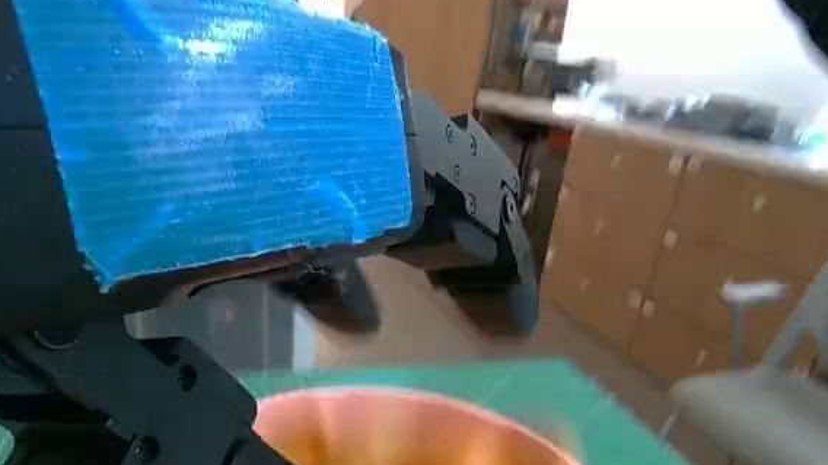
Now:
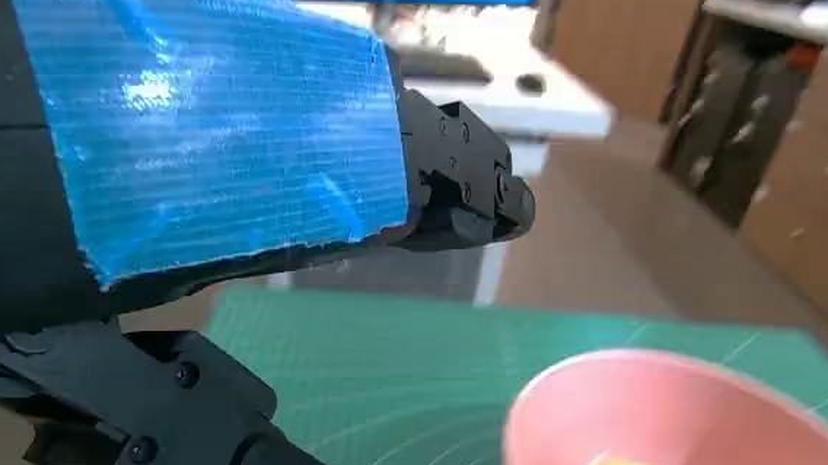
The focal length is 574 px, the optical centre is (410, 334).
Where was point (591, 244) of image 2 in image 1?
[409, 316]
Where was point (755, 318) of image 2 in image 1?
hidden
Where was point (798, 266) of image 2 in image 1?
[591, 314]
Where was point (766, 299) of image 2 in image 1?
[570, 347]
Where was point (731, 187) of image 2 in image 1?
[526, 252]
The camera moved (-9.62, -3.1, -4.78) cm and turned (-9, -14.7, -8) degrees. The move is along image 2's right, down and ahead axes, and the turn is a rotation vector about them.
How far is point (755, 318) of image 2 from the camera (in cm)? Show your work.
Match in image 1: hidden, so can't triangulate
Estimated depth ~ 187.1 cm
